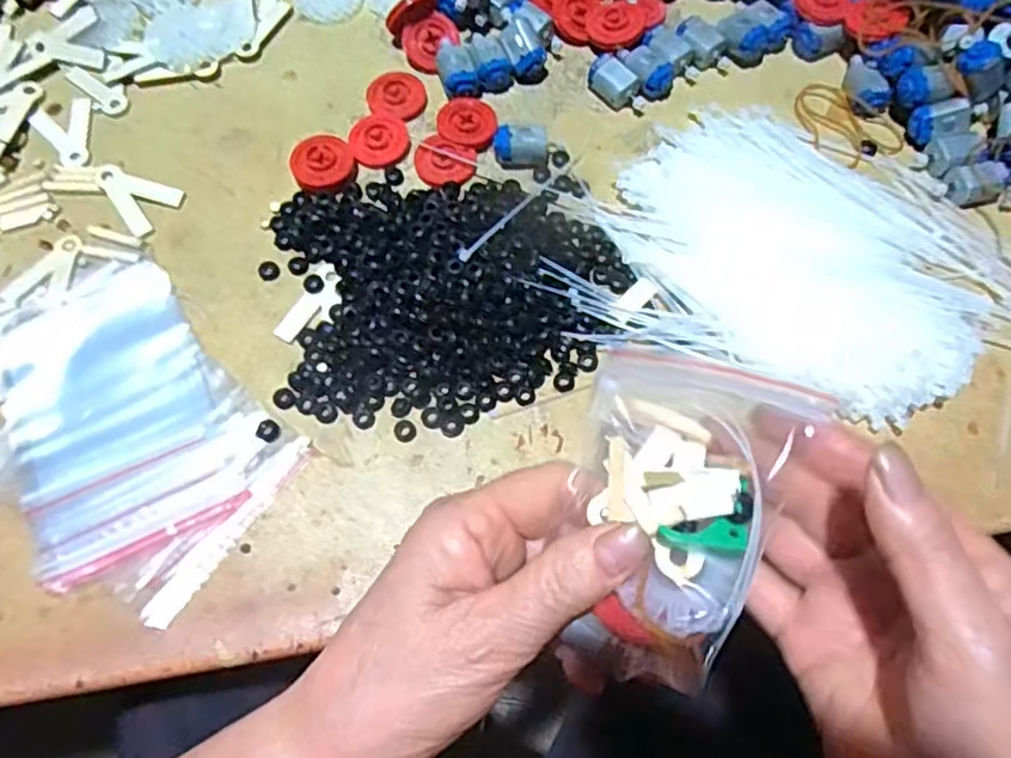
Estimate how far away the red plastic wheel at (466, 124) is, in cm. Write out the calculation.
Endpoints: (436, 124), (497, 124)
True size ≈ 3.3 cm
Apparent size = 497 - 436 = 61 px
Focal length ≈ 700 px
Distance = focal length × true size / apparent size = 700 × 3.3 / 61 = 37.9 cm
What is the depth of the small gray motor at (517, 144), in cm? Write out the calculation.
Endpoints: (492, 146), (548, 146)
True size ≈ 2.9 cm
Apparent size = 548 - 492 = 56 px
Distance = focal length × true size / apparent size = 700 × 2.9 / 56 = 36.2 cm
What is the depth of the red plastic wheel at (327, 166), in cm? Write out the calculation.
Endpoints: (288, 163), (357, 163)
True size ≈ 3.6 cm
Apparent size = 357 - 288 = 69 px
Distance = focal length × true size / apparent size = 700 × 3.6 / 69 = 36.5 cm
